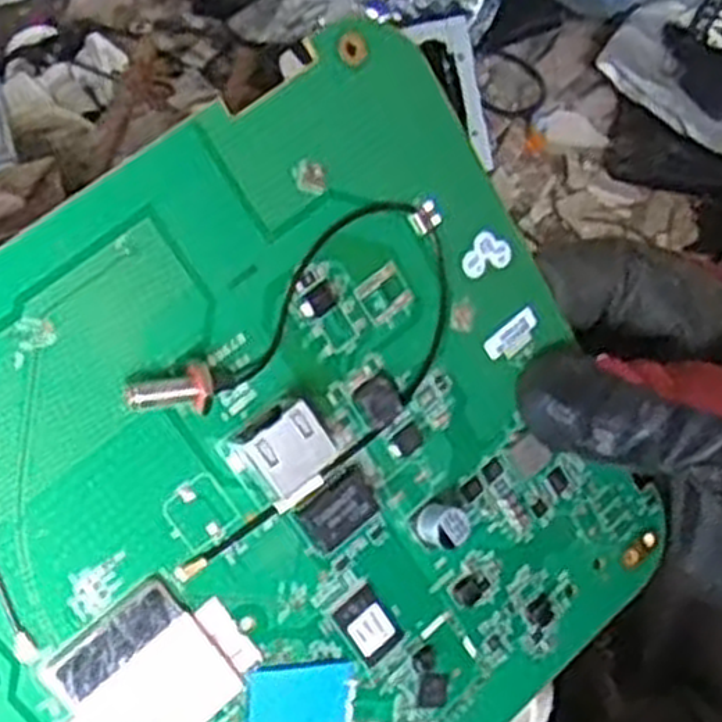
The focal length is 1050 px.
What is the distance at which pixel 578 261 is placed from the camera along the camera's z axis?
27.8cm

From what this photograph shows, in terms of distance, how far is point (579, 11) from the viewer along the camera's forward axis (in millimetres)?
1169

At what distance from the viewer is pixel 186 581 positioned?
230mm

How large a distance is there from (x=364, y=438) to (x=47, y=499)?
0.246 ft

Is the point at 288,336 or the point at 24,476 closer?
the point at 24,476

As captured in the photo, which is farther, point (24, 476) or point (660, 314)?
point (660, 314)

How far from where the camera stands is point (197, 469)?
232 mm

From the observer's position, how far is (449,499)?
26.1cm

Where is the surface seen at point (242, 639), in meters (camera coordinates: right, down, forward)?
(-0.027, 0.064, 0.236)

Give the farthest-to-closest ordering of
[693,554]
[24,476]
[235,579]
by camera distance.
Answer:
[693,554]
[235,579]
[24,476]

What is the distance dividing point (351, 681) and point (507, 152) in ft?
3.096

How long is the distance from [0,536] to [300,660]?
0.076 m

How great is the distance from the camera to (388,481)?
25.5 cm

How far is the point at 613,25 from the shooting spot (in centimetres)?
116.3

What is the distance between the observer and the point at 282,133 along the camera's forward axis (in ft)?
0.786

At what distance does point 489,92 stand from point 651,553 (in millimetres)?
948

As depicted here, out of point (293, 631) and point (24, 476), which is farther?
point (293, 631)

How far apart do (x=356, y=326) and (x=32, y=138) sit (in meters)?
0.538

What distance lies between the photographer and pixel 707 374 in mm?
262

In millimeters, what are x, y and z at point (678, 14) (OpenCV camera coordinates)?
(323, -349, 1119)

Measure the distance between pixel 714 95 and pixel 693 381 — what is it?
909mm

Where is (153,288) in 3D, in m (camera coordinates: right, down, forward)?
(-0.045, -0.015, 0.228)

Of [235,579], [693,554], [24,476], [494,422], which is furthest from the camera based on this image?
[693,554]
